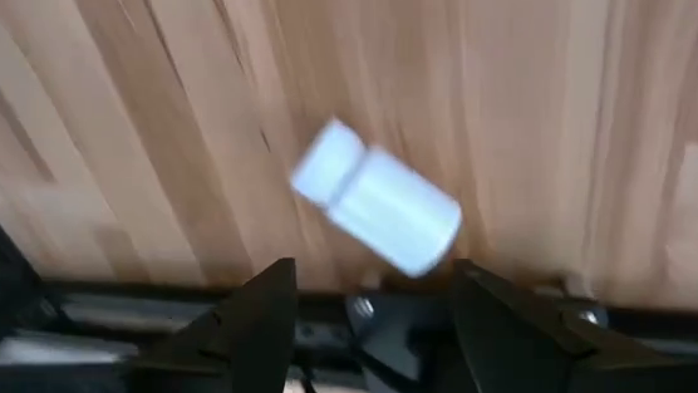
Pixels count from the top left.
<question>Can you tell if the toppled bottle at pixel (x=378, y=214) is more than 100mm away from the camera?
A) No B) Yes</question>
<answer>B)</answer>
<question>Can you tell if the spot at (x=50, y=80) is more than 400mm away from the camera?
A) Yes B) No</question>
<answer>B)</answer>
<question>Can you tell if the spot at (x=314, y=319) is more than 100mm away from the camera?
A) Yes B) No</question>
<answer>A)</answer>
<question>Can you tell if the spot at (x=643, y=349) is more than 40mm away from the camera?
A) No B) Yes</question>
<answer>B)</answer>
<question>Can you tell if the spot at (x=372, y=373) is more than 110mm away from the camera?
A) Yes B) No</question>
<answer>A)</answer>
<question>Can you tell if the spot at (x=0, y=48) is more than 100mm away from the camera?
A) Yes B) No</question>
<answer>A)</answer>
